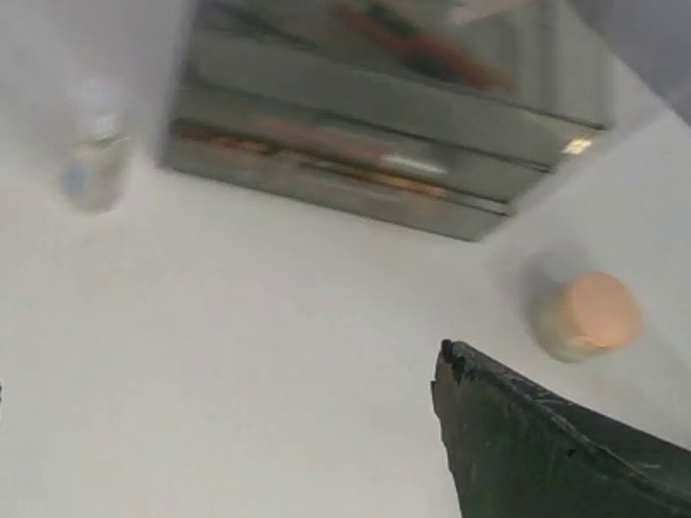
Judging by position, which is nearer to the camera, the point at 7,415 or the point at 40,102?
the point at 7,415

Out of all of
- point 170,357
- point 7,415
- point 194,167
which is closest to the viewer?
point 7,415

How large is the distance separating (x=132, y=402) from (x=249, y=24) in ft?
0.894

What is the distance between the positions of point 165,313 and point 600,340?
0.977 feet

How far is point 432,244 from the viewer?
1.876ft

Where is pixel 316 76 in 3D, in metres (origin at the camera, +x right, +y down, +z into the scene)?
(-0.018, -0.104, 0.423)

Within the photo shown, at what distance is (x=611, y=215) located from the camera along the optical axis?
2.098 ft

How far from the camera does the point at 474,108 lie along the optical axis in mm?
438

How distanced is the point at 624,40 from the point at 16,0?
538mm

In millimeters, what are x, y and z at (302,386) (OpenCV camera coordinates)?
(-30, 86, 497)

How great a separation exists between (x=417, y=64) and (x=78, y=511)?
372 millimetres

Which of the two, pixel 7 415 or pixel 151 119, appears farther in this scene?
pixel 151 119

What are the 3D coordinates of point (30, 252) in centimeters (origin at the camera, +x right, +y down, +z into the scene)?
(-21.0, -0.4, 46.4)

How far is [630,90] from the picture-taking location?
0.698 meters

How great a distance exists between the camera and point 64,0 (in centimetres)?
53.9

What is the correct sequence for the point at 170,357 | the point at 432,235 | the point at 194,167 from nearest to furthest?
the point at 170,357 < the point at 194,167 < the point at 432,235

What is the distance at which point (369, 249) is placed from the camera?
0.551 metres

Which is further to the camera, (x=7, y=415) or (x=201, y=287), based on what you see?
(x=201, y=287)

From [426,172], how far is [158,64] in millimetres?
219

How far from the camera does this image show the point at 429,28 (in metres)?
0.554

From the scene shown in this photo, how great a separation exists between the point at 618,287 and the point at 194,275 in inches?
11.71

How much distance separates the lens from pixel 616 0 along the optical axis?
2.443 ft

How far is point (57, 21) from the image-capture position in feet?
1.744
